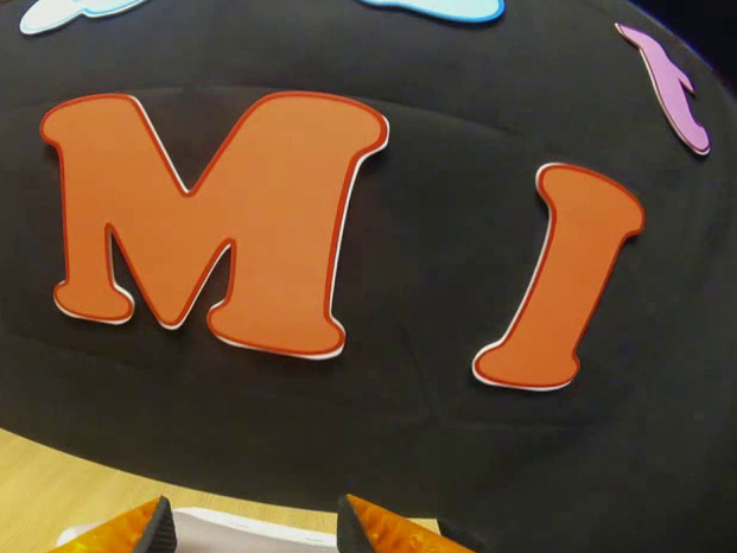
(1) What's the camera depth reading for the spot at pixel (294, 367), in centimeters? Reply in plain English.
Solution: 39.7 cm, roughly.
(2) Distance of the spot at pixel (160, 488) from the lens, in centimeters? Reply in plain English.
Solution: The camera is 48.0 cm from the spot at pixel (160, 488).
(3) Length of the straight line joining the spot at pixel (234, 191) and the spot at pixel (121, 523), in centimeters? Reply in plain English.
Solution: Just about 30.6 cm.
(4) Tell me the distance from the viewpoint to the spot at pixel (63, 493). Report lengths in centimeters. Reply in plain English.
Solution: I'd estimate 37.8 cm.
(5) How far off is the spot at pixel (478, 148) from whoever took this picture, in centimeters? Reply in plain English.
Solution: I'd say 33.3 cm.
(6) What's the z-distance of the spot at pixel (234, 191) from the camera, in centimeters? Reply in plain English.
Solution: Close to 32.3 cm.
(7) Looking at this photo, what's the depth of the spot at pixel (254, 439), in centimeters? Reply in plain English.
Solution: It's 43.6 cm away.
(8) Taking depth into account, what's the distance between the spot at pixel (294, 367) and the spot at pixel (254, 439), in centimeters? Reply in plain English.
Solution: Looks like 14.9 cm.
